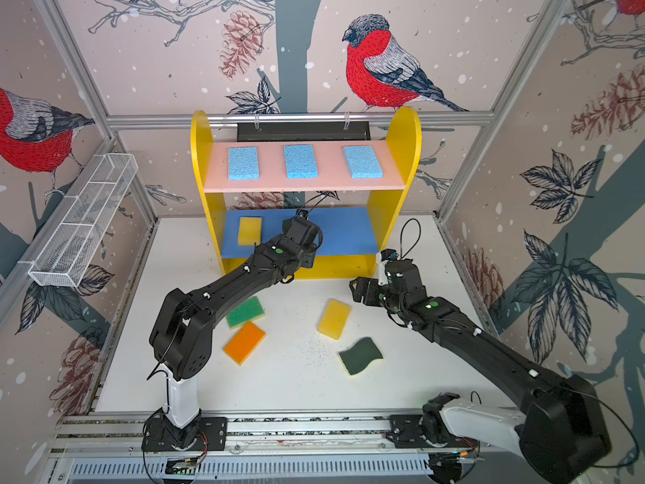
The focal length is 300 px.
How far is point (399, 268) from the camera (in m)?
0.644
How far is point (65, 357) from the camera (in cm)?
79.1
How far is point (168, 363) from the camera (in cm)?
49.8
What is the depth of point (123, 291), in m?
1.073
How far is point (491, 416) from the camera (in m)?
0.541
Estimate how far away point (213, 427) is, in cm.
75.2
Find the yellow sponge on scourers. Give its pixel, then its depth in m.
(334, 317), 0.962 m
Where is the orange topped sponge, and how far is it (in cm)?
(244, 343), 88.9 cm
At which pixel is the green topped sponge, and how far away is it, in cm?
(251, 309), 95.2 cm
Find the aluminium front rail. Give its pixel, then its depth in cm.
(76, 434), 76.0 cm
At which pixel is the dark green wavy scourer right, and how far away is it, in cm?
(360, 353), 86.5 cm
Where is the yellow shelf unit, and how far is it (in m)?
(354, 191), 1.210 m
